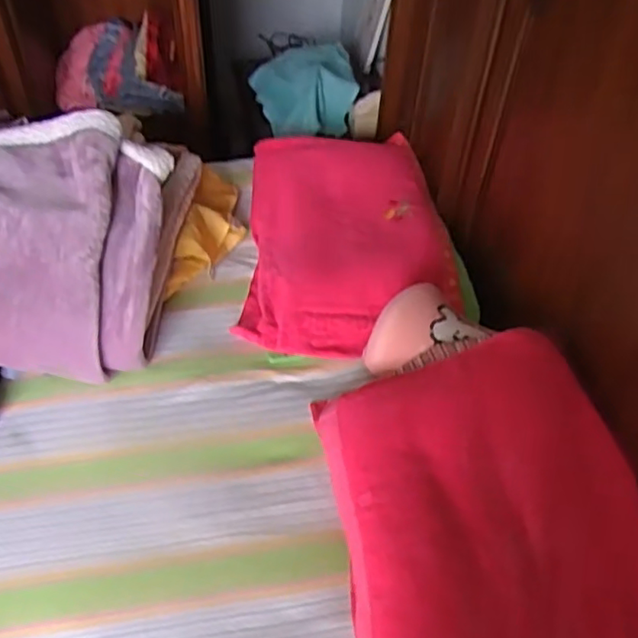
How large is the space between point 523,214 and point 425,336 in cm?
26.8

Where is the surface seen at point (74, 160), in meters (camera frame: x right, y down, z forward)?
(-0.423, -0.266, 1.070)

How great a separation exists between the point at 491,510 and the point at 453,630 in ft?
0.529

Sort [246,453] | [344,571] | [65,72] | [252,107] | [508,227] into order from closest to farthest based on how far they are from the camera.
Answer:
[344,571], [246,453], [508,227], [252,107], [65,72]

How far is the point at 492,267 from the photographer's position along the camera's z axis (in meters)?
1.194

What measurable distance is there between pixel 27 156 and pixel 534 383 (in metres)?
0.921

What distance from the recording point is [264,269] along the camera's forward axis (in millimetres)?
1258

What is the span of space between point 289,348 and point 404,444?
1.127 feet

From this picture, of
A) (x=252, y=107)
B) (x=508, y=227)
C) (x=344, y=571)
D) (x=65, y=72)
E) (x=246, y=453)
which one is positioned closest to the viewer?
(x=344, y=571)

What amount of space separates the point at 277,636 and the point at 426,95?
1211mm

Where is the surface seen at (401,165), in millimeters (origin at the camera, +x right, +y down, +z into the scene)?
(179, -329, 1435)

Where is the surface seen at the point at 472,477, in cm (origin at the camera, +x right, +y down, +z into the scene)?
(20.0, 21.1, 79.4)

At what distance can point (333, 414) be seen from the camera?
94.0 cm

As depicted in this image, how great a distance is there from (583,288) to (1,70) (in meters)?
1.942

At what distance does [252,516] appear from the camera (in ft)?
2.871

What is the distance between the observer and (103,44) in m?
2.332

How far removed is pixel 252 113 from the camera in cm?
188.0

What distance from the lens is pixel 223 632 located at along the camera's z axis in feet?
2.508

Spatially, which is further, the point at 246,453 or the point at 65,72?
the point at 65,72

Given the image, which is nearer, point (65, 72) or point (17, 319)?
point (17, 319)

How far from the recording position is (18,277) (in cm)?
97.3

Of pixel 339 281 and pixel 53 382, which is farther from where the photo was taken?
pixel 339 281

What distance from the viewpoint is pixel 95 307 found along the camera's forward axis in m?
0.980
